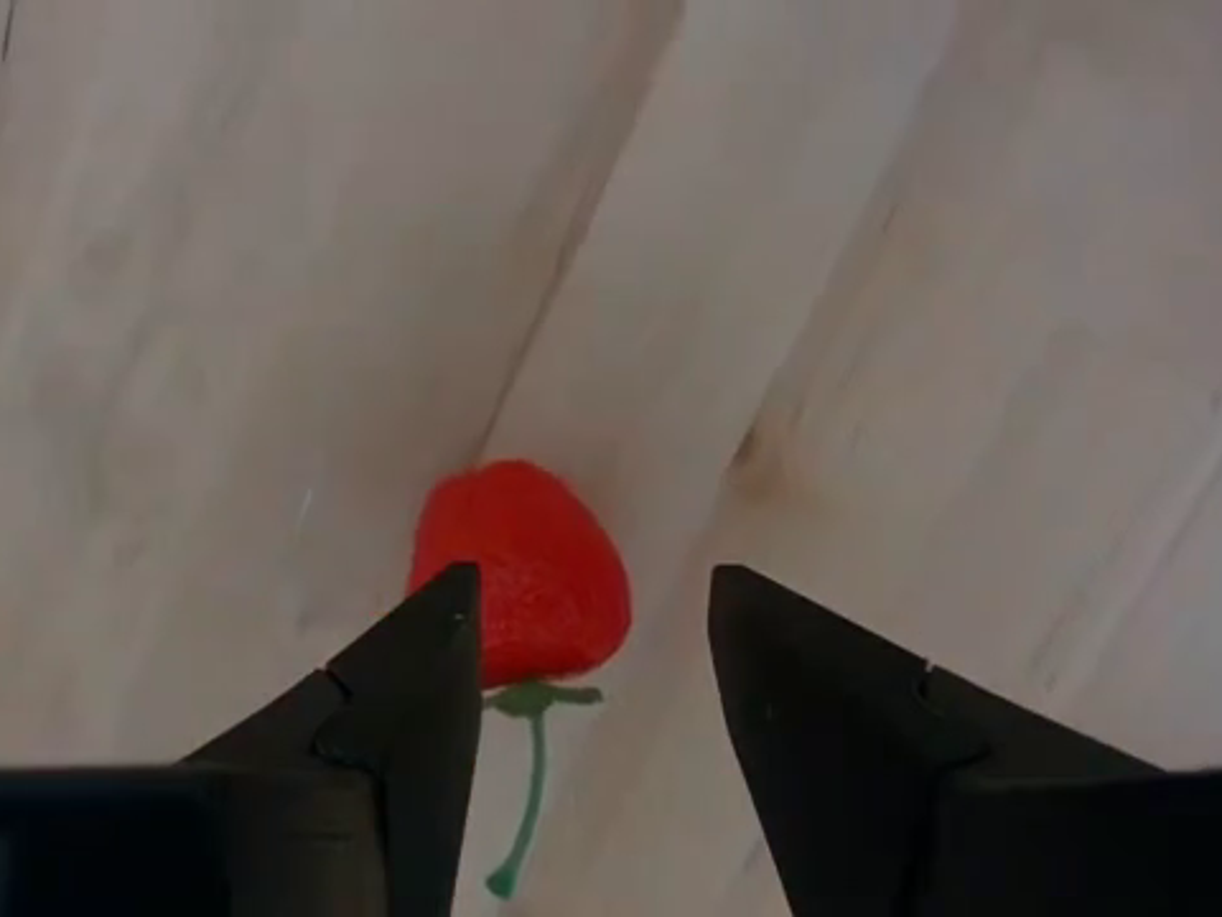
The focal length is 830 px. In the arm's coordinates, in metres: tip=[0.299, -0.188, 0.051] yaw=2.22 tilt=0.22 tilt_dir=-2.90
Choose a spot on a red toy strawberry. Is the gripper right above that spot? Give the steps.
Red toy strawberry: pixel (507, 520)
Where the gripper would land: (565, 548)
Error right in the picture: about -0.010 m
Error up in the picture: about 0.004 m
Picture right, in the arm's axes = (cos(yaw), sin(yaw)) = (cos(2.22), sin(2.22)) = (-0.605, 0.797)
Picture up, in the arm's axes = (-sin(yaw), cos(yaw)) = (-0.797, -0.605)
Move = error right * picture right + error up * picture up = -0.010 * (-0.605, 0.797) + 0.004 * (-0.797, -0.605) = (0.003, -0.010) m
Goal = tip + move = (0.299, -0.188) + (0.003, -0.010) = (0.302, -0.198) m
Length of the move = sqrt(0.003^2 + (-0.010)^2) = 0.010 m
Lined up (within 0.02 m)? 0.010 < 0.02, so yes
